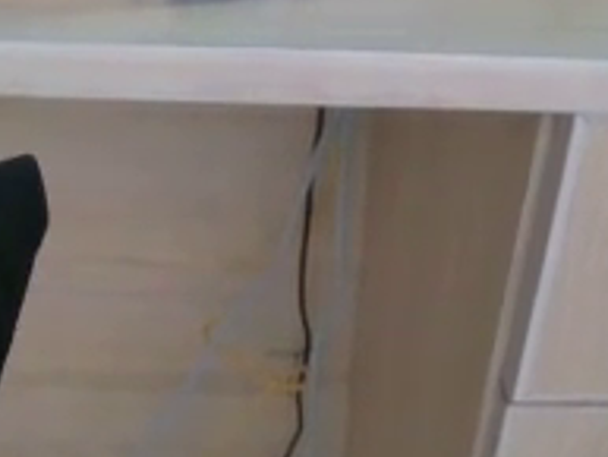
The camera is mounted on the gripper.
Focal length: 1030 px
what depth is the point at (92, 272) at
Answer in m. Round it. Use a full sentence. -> The camera sees the point at (92, 272) at a depth of 0.95 m.
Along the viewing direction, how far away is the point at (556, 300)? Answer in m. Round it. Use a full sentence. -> The estimated depth of the point at (556, 300) from the camera is 0.36 m.
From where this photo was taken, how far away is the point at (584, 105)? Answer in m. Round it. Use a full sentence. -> The distance between the camera and the point at (584, 105) comes out to 0.31 m.
